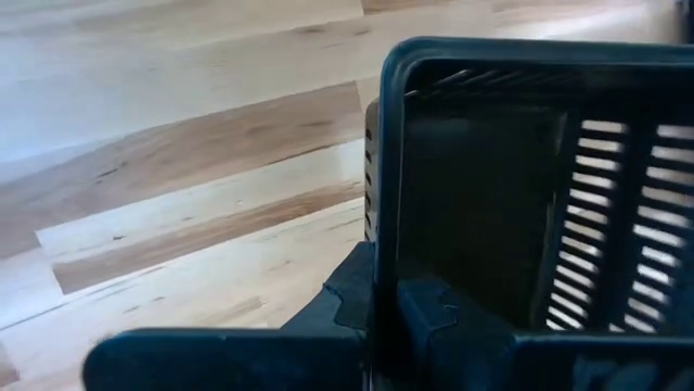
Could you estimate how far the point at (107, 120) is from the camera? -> 0.222 m.
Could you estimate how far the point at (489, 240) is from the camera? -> 0.183 m.
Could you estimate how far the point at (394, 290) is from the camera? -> 0.081 m.
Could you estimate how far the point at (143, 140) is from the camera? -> 0.230 m.
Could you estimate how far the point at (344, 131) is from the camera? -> 0.274 m.
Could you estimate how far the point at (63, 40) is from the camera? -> 0.209 m.
